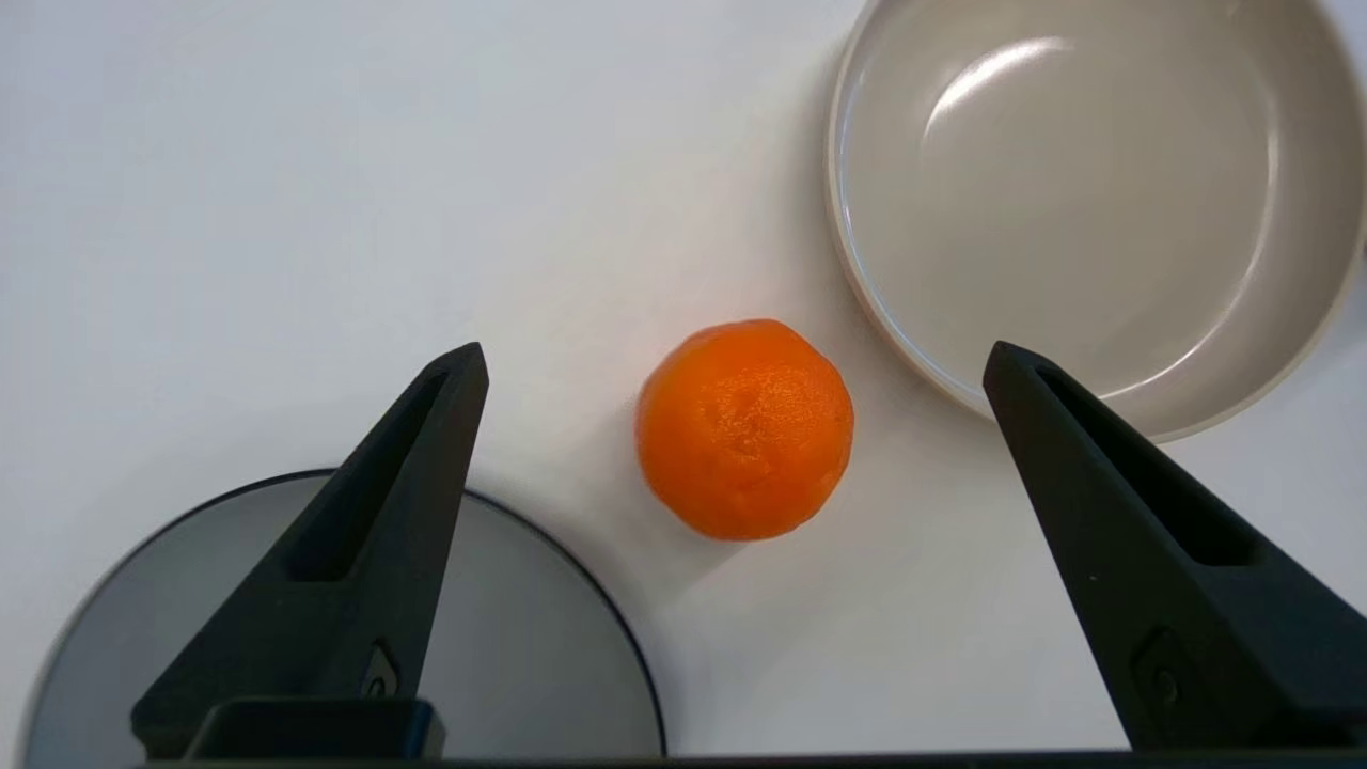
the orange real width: 6.6 cm.
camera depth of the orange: 20.1 cm.
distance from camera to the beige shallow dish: 28.0 cm.
